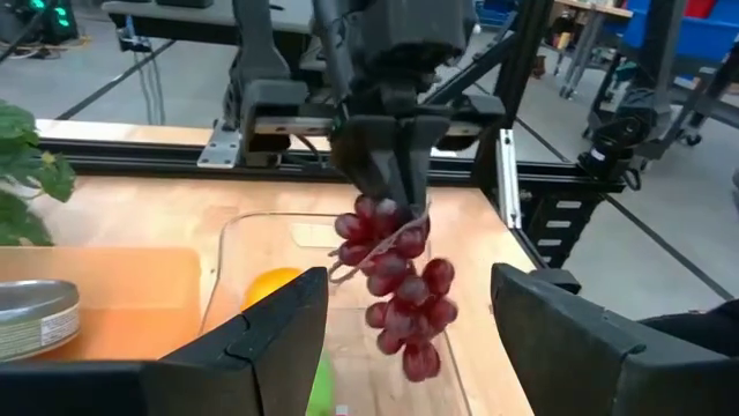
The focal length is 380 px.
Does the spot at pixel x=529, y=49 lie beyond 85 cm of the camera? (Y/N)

N

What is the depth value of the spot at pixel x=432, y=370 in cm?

~24.5 cm

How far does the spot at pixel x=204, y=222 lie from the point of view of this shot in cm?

~46.9 cm

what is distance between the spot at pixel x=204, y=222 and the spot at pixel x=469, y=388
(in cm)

~35.7 cm

